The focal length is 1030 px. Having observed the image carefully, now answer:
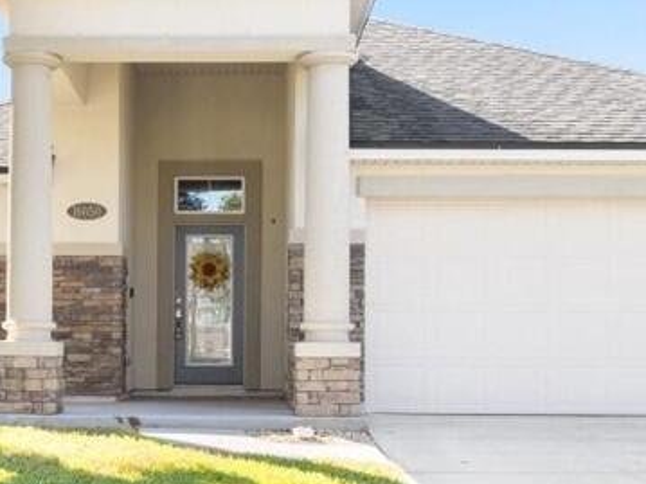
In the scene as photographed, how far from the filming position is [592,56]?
14.8 metres

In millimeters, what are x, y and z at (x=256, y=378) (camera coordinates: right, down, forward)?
(-902, 1847, 13854)

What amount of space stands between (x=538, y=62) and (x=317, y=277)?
562 cm

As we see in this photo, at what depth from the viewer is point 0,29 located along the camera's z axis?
11.4 meters

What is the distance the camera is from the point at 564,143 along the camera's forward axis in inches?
462

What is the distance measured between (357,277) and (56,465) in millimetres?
4635

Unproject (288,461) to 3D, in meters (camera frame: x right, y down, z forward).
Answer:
(-0.28, 1.81, 8.47)

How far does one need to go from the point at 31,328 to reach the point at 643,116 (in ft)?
24.6

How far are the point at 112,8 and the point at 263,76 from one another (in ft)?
11.1

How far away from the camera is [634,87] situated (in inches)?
533

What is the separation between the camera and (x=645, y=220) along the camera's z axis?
39.3 feet

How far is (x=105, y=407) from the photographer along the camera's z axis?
11.7 meters

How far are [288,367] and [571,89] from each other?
16.9 feet

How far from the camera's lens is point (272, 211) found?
45.6 ft

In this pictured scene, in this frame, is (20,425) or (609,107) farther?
(609,107)

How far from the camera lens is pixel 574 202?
11.9 meters

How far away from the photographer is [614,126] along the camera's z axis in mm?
12076

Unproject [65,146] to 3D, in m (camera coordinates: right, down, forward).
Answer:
(-3.20, -1.18, 12.75)

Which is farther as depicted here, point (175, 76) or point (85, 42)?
point (175, 76)

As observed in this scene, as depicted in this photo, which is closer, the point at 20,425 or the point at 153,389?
the point at 20,425

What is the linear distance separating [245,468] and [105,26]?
5.26m
